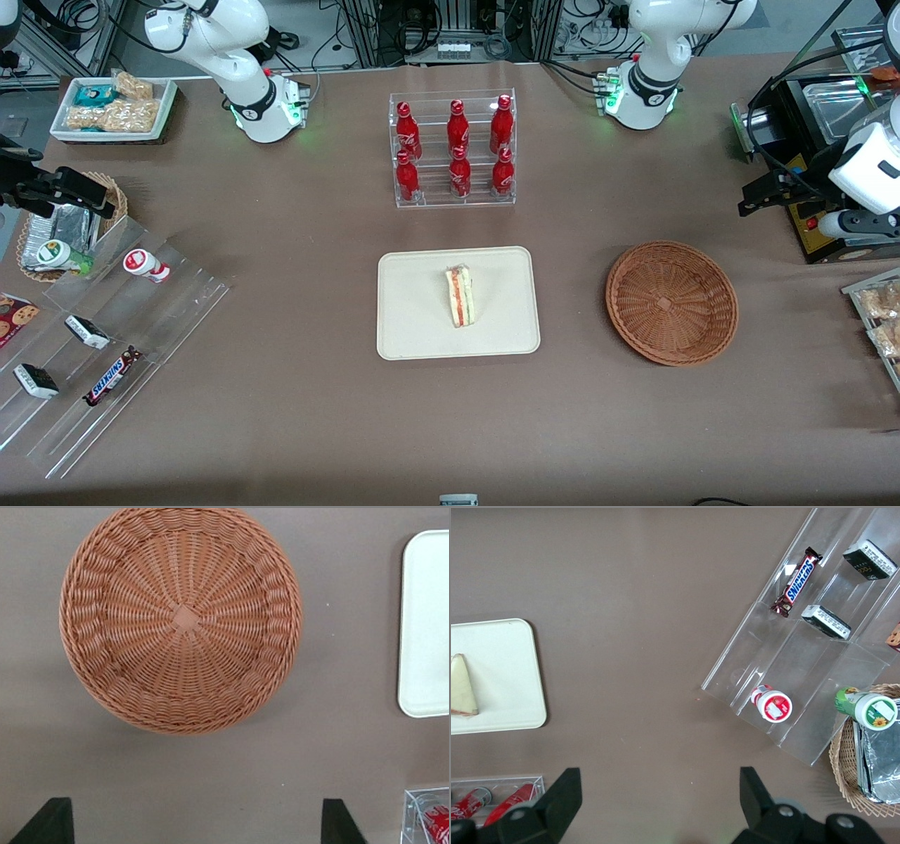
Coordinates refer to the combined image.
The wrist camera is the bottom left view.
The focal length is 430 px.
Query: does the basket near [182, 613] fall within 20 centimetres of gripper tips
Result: Nope
